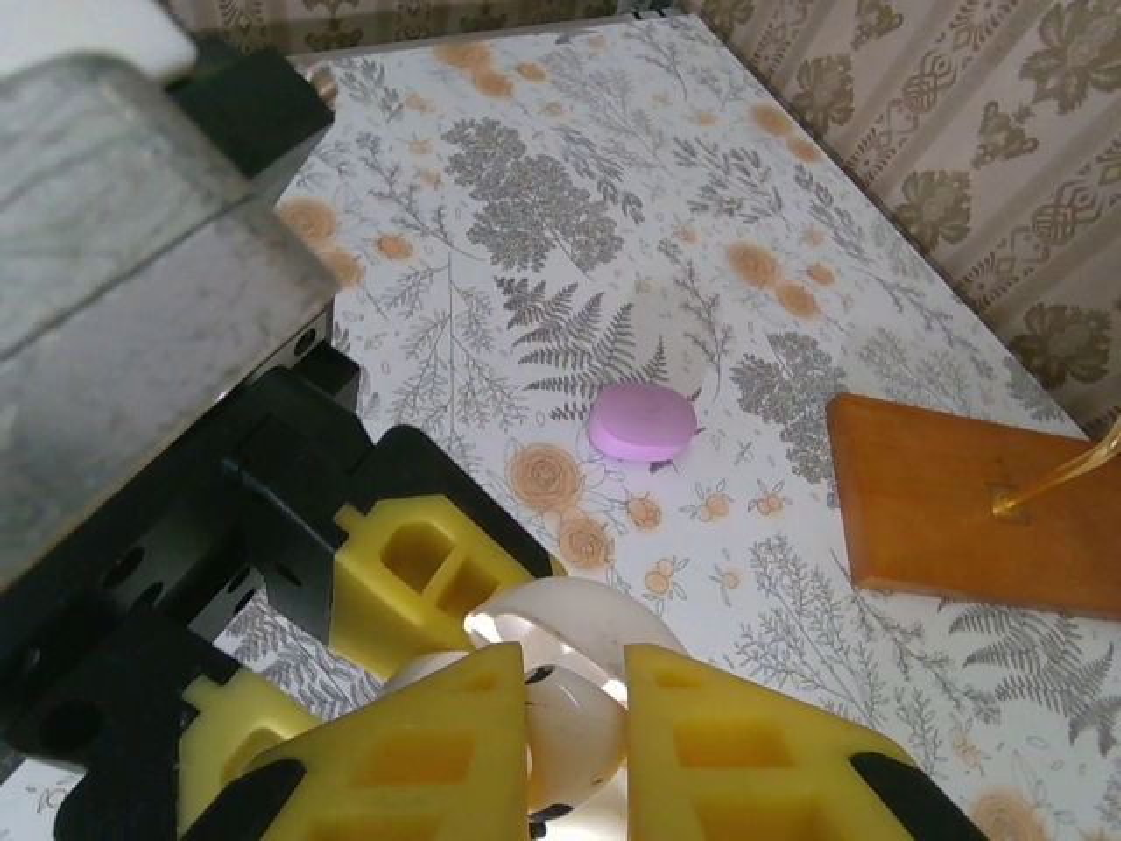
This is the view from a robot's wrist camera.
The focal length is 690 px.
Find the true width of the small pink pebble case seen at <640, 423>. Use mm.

60

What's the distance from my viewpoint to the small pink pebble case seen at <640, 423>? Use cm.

37.1

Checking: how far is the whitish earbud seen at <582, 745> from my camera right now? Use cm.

9.3

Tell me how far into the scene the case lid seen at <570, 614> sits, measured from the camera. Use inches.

3.9

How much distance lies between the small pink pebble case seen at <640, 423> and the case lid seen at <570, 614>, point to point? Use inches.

10.9

